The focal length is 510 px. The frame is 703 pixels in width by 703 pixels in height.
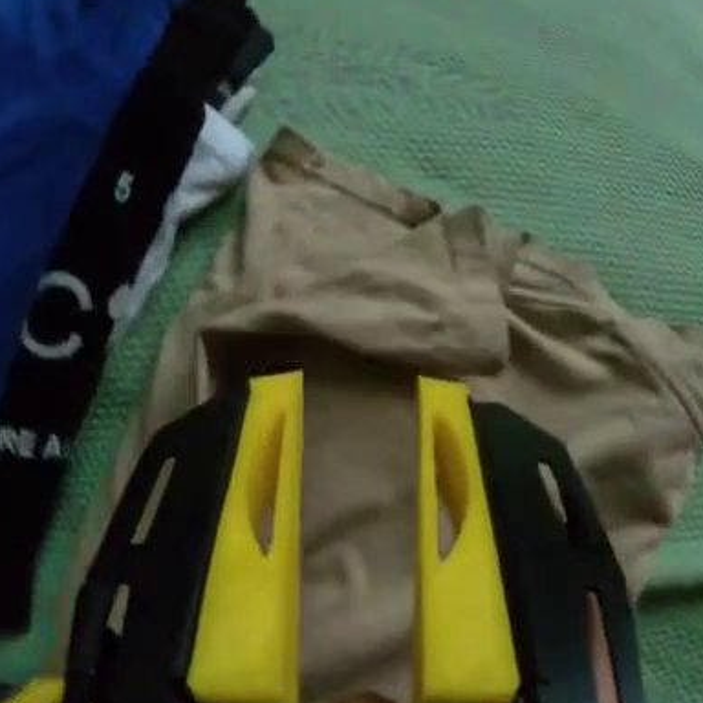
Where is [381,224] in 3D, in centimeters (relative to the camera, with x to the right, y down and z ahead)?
(1.7, -7.4, 29.4)

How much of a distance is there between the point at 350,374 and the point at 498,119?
0.718 feet

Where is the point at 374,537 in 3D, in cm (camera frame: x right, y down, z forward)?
(1.2, 9.5, 25.2)

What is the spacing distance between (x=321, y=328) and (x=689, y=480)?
221mm

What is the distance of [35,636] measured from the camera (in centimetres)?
25.2

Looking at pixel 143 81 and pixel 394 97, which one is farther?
pixel 394 97

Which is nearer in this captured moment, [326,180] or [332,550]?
[332,550]

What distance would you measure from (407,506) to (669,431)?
14.8 cm

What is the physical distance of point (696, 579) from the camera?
0.803 ft

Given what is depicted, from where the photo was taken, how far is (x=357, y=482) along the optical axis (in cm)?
25.7

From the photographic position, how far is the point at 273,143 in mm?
299

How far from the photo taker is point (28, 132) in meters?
0.198

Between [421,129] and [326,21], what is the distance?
0.138 m

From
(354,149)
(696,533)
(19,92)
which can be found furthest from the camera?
(354,149)

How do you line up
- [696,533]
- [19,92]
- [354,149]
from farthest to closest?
[354,149], [696,533], [19,92]

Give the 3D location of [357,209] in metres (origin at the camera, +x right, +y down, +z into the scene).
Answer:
(0.003, -0.084, 0.296)

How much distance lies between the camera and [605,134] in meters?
0.343

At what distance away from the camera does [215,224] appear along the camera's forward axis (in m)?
0.305

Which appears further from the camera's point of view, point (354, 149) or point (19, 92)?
point (354, 149)

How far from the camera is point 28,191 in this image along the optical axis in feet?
0.662

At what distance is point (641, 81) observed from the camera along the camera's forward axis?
1.207 feet

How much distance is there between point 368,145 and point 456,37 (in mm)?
143

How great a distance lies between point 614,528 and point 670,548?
0.050 meters
